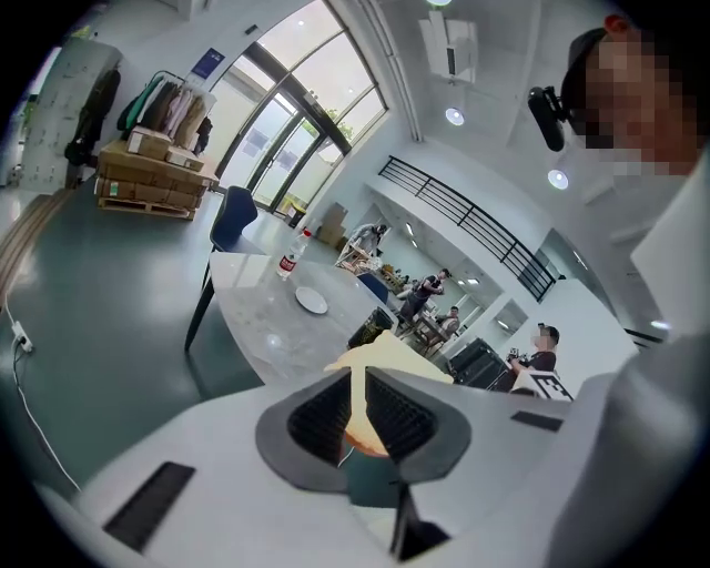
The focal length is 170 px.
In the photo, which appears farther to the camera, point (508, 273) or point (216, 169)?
point (508, 273)

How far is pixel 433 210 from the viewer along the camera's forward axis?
13.980 ft

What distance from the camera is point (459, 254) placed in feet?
13.957

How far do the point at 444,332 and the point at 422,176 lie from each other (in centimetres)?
442.9

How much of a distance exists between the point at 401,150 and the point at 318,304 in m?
6.229

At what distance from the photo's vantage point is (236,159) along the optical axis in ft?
7.991

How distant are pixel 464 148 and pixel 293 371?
252.54 inches

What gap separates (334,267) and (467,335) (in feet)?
14.166

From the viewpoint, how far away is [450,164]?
3936 mm

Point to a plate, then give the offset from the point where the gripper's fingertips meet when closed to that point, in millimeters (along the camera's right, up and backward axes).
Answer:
(313, 300), offset (-188, -12, -589)

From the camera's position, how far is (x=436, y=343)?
3.244 meters

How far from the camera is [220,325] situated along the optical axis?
3.385ft

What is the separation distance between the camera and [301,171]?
362.7cm

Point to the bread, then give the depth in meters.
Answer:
[392,353], 0.196 meters

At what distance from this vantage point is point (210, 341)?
89.2 centimetres

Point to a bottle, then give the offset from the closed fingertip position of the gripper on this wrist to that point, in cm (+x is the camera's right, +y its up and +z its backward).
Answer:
(287,262), offset (-28.8, 14.6, -55.0)

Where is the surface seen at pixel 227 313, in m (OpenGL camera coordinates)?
(-0.335, -0.075, -0.375)

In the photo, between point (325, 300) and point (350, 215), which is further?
point (350, 215)

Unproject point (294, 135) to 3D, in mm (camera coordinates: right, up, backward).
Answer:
(-1355, 3305, -2861)

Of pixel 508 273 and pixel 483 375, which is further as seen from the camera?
pixel 508 273
